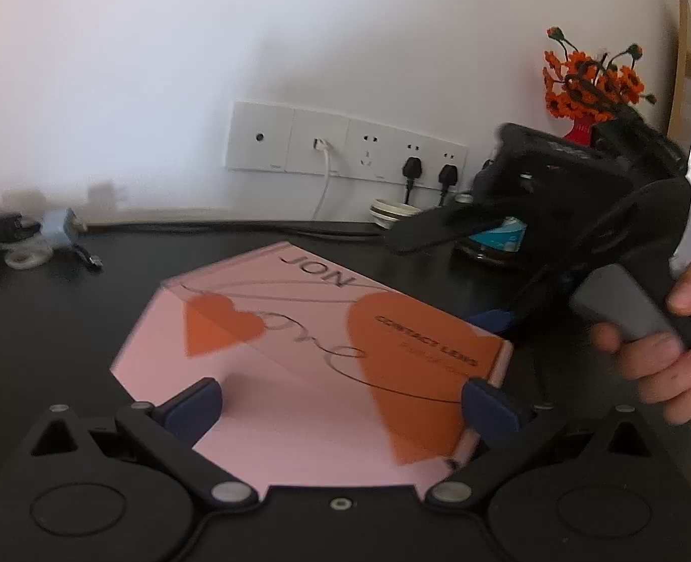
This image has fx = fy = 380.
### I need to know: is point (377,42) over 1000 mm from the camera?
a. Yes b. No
b

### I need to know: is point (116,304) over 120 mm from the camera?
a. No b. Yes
b

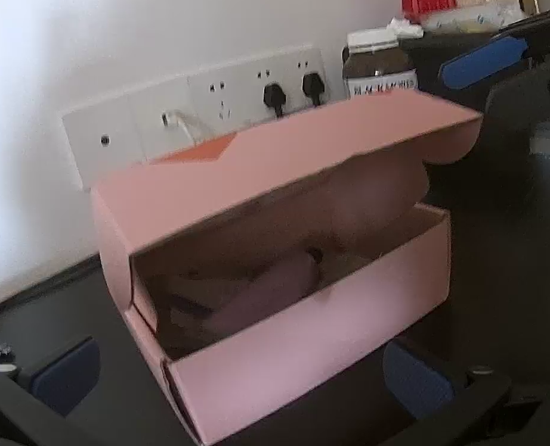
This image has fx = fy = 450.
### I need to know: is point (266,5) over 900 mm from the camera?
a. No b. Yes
a

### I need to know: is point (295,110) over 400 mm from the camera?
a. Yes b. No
a

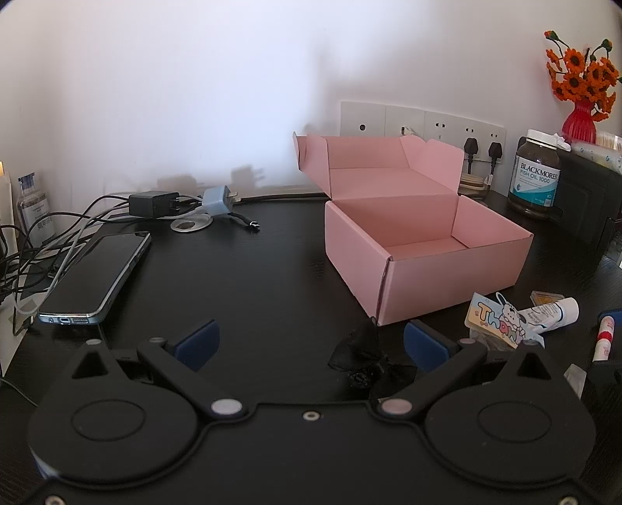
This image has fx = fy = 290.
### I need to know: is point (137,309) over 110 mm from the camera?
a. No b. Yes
b

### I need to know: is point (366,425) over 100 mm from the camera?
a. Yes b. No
b

